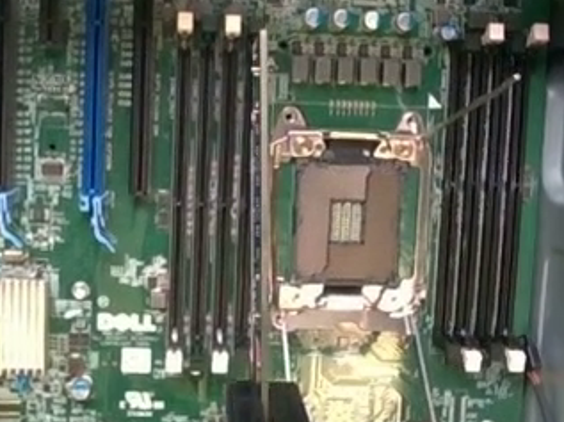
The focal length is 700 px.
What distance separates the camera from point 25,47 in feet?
0.969

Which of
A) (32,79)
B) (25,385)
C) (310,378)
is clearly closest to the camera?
(32,79)

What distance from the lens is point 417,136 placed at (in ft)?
1.073

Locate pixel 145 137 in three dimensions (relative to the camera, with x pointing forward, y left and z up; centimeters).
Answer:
(30.3, 6.0, 3.2)

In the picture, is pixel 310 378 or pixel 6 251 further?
pixel 310 378

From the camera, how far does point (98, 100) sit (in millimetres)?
298

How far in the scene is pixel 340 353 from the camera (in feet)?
1.121

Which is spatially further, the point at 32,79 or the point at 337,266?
the point at 337,266

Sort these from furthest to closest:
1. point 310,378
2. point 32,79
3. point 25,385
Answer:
point 310,378
point 25,385
point 32,79

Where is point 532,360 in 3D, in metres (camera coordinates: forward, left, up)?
(0.342, -0.114, -0.068)

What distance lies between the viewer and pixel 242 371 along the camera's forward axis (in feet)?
1.095

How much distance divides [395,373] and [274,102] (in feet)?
0.462

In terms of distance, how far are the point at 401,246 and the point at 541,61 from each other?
0.351 feet

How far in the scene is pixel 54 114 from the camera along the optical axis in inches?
11.91

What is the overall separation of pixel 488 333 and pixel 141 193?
0.575ft

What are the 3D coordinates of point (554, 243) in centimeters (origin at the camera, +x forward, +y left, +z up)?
(33.6, -12.3, -1.4)

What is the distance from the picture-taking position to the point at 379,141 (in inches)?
12.83

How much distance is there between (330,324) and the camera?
12.85 inches

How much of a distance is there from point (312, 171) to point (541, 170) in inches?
4.28

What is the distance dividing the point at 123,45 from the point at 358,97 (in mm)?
109

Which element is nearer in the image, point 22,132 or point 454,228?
point 22,132

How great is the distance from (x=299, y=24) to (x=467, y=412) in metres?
0.201

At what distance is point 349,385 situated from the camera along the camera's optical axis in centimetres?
34.5
